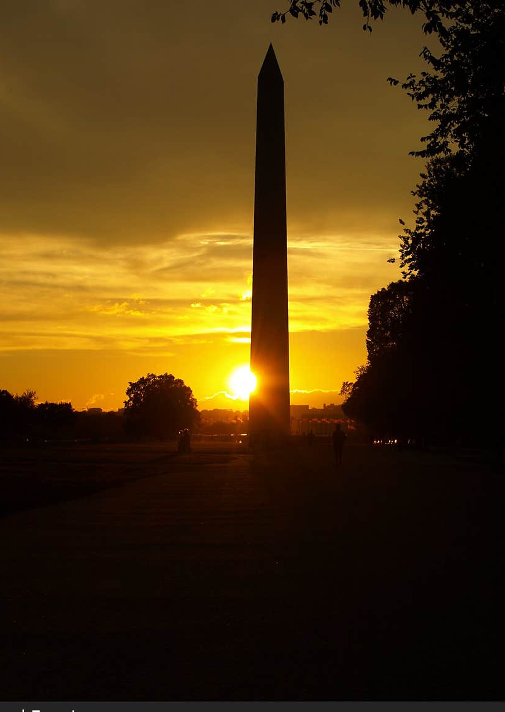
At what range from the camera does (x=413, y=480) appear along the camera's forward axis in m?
27.9

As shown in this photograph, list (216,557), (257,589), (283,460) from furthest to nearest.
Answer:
(283,460)
(216,557)
(257,589)

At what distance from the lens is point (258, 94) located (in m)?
48.6

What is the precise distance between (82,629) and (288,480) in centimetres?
2139

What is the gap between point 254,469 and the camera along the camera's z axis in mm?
35788

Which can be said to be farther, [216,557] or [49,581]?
[216,557]

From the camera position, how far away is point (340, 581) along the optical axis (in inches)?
353

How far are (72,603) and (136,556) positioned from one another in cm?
292

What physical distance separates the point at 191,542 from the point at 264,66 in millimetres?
39495

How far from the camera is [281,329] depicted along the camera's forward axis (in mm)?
49796

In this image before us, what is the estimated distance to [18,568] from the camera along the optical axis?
985cm

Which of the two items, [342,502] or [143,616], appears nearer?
[143,616]

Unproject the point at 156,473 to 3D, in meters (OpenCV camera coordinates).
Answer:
(-3.18, 3.88, 32.06)

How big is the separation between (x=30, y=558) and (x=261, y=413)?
43639mm

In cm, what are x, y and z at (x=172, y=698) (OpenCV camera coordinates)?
(-42, 179, 507)

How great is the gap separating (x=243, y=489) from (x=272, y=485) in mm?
2105

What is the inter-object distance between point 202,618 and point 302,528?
22.0 feet

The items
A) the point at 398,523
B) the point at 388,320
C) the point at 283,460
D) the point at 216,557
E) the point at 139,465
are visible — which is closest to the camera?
the point at 216,557

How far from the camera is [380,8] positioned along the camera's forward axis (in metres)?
12.2

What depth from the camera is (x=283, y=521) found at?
49.1 ft

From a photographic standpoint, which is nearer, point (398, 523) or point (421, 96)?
point (398, 523)

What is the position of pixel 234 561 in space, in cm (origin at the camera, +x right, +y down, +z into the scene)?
(-19, 220, 1036)

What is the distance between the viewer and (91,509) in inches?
679
